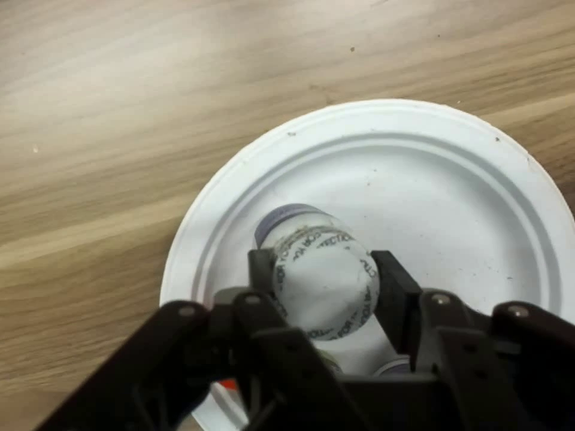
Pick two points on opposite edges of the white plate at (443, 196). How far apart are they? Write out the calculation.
Actual size: about 18.3 cm
Opposite edges: (198, 197), (572, 217)
Size in pixels = sqrt((572 - 198)^2 + (217 - 197)^2) = 375 px
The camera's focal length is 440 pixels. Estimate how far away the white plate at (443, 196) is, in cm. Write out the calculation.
Depth = focal length * actual size / size in pixels = 440 * 18.3 / 375 = 21.5 cm
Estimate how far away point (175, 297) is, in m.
0.225
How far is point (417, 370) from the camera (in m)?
0.122
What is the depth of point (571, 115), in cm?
22.3
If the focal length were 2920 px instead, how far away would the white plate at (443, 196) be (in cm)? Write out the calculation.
Depth = focal length * actual size / size in pixels = 2920 * 18.3 / 375 = 142.5 cm
